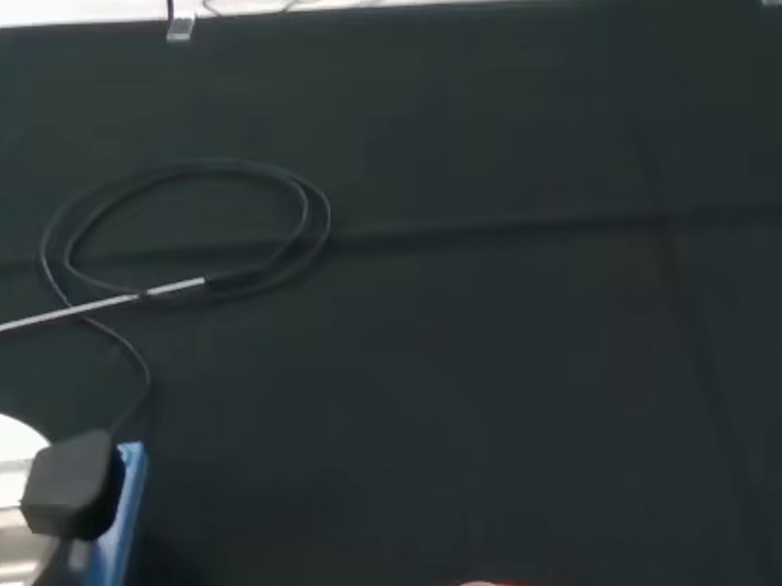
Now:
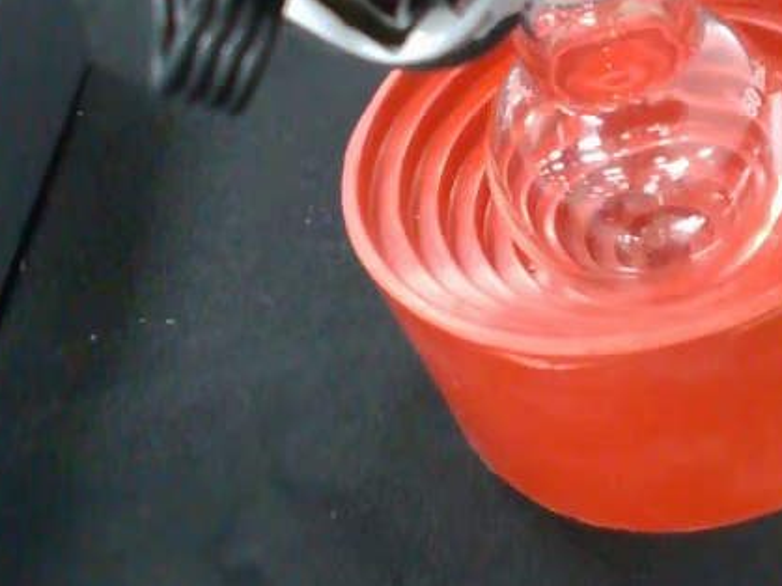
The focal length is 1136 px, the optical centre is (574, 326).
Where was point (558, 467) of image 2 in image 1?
out of view
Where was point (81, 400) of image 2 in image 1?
out of view
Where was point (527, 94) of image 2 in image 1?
out of view
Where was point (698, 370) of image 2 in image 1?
out of view
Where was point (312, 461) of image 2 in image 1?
out of view
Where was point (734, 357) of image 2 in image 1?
out of view
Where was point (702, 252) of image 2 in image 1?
out of view
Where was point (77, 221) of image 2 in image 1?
out of view
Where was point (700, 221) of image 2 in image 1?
out of view
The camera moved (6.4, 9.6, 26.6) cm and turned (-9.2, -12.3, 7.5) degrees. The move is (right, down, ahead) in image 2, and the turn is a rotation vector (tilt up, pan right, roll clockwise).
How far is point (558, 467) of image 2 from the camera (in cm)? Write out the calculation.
Match in image 1: out of view, so can't triangulate
Depth ~ 17.9 cm
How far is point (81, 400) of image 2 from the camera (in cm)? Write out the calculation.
Match in image 1: out of view, so can't triangulate
Depth ~ 24.1 cm
